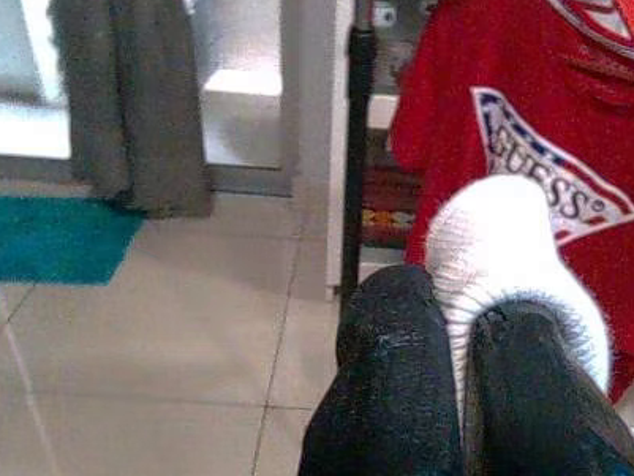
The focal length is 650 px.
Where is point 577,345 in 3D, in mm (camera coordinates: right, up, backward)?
(32, -13, -77)

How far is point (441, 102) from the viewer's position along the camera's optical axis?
75.2 centimetres

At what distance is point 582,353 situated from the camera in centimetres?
7.8

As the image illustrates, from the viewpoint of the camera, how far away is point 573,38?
62.0 cm

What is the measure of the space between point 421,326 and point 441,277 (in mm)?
12

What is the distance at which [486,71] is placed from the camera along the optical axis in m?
0.700

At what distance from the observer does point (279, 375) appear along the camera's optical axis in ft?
3.965

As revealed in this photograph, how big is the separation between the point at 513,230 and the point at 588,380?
26 mm

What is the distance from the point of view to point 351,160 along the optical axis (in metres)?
0.710

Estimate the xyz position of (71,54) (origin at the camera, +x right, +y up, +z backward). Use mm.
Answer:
(-485, 366, -1360)

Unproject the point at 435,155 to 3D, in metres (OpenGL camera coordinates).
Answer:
(0.144, 0.100, -0.775)

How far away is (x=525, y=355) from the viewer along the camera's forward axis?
68 mm

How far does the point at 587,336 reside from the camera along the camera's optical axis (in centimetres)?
7.7

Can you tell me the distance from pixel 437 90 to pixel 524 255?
0.703 m

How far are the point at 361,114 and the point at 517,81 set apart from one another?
6.79 inches

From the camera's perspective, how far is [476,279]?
79 millimetres

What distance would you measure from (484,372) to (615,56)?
0.622m
